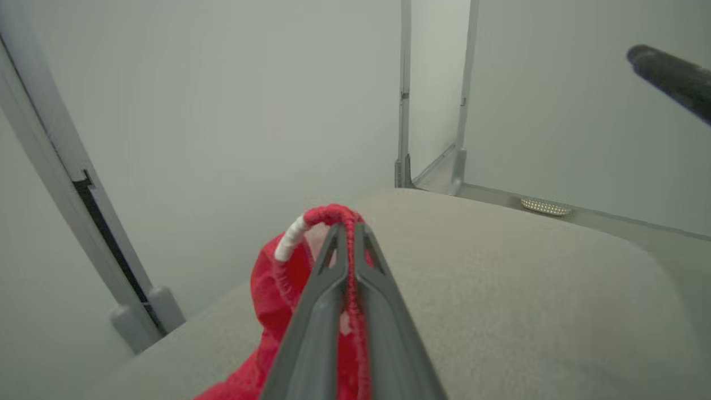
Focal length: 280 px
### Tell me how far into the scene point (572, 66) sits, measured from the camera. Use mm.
661 millimeters

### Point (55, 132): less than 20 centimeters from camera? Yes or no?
no

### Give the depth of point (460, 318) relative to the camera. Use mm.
318 millimeters

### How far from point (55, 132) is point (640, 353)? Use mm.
712 millimeters

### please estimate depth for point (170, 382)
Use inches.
10.7 inches

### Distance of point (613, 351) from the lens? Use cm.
27.3 centimeters

